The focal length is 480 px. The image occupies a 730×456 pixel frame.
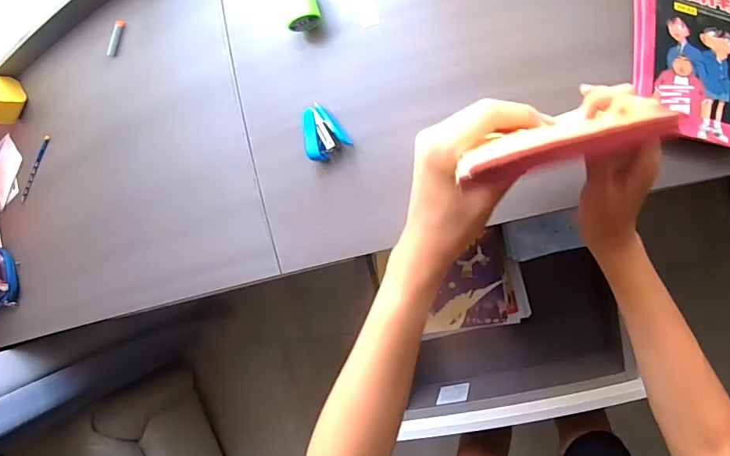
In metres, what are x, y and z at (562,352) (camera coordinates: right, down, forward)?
(0.333, 0.207, 0.744)

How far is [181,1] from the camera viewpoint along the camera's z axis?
23.02 inches

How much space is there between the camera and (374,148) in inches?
20.74

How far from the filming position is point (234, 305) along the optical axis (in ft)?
4.972

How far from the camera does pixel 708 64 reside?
1.220 feet

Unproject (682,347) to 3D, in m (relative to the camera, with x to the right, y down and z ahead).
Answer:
(0.267, 0.096, 0.332)

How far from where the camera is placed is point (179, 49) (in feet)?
1.929

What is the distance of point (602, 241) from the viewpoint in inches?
13.58

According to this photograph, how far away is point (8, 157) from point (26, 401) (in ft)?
1.586

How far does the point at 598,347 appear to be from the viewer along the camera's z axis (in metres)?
0.721

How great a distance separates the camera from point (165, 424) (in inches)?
53.00

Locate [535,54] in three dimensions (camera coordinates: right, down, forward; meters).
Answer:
(0.188, -0.200, 0.497)

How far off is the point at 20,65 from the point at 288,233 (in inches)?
25.68

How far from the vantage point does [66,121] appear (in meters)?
0.667
